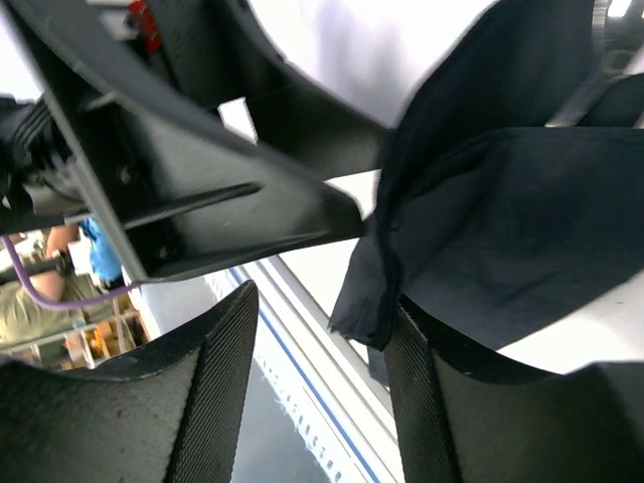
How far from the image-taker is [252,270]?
1.204 ft

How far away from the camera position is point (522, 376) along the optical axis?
0.202ft

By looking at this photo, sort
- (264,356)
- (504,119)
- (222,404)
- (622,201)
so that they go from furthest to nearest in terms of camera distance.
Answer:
(264,356), (504,119), (622,201), (222,404)

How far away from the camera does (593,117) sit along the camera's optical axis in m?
0.13

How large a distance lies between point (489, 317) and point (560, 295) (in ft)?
0.11

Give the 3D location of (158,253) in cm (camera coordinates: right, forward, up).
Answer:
(-6.1, 14.5, -0.4)

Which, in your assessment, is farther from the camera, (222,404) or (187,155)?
(187,155)

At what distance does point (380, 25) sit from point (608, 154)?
0.12 metres

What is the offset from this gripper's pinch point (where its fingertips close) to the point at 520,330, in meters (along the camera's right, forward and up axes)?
(0.084, 0.011, -0.019)

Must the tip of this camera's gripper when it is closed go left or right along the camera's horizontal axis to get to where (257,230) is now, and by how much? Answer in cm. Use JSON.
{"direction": "left", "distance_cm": 2.0}

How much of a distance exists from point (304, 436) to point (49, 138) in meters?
0.30

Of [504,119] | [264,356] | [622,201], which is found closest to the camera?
[622,201]

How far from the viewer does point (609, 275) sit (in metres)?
0.13

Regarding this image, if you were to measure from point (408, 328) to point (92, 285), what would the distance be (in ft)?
5.23

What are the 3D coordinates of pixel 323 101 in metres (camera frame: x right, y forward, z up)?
(0.000, 0.189, 0.067)

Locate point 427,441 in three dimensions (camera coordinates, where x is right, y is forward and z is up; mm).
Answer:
(21, 80, -41)

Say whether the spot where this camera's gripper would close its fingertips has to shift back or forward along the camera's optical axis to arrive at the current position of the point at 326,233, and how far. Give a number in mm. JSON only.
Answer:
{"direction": "back", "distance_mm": 22}

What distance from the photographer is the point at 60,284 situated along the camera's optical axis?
132.4 cm

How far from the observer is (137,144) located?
0.13 meters

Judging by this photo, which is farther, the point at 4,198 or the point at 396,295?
the point at 4,198

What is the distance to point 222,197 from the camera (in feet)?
0.43

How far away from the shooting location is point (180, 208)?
5.22 inches

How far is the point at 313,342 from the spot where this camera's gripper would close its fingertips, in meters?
0.17

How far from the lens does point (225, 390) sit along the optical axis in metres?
0.10

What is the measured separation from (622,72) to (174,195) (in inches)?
5.82

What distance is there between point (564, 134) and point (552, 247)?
40mm

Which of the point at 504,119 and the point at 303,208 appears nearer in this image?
the point at 303,208
